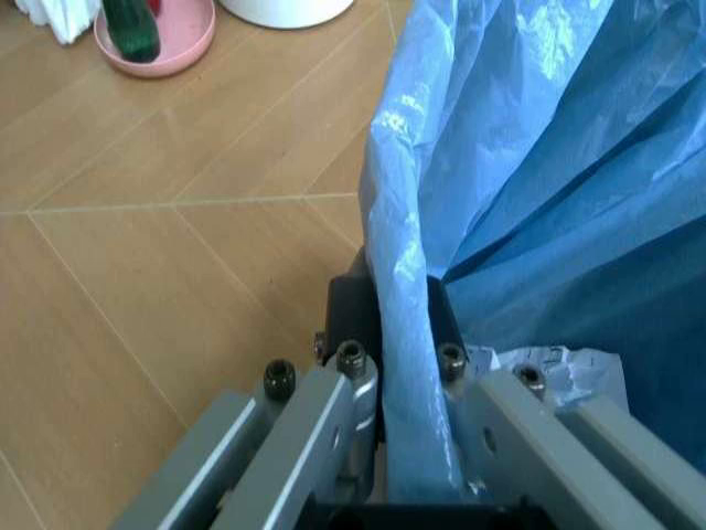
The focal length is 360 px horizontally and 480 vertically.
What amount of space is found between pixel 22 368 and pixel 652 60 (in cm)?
61.2

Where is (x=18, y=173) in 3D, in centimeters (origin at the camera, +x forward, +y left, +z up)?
(53.4, 50.2, 10.8)

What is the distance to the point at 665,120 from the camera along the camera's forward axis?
0.15 meters

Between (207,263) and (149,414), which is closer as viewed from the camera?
(149,414)

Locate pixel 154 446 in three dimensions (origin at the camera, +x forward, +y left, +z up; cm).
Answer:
(40.7, 22.4, -15.4)

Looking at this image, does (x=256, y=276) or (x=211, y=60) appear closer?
(x=256, y=276)

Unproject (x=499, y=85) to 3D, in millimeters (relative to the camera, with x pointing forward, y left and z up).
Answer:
(144, -61, 56)

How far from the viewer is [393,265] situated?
8.2 cm

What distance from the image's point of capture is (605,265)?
7.03 inches

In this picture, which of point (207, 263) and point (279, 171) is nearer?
point (207, 263)

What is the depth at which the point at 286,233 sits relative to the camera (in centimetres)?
53.2

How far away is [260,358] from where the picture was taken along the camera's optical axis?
1.498 feet

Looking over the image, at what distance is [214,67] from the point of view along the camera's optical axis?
657 millimetres

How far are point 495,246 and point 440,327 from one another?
0.12m

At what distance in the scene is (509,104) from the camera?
5.81 inches

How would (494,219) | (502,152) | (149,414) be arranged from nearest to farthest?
(502,152) < (494,219) < (149,414)

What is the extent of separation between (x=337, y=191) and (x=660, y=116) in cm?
45.0

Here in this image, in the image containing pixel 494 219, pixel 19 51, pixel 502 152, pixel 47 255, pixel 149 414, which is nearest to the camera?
pixel 502 152

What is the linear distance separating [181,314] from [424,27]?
45.4 centimetres

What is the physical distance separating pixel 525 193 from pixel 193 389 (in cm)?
40.4

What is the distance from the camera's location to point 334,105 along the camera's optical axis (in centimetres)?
64.6

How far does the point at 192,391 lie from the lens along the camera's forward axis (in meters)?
0.43

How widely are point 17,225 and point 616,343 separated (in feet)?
2.27
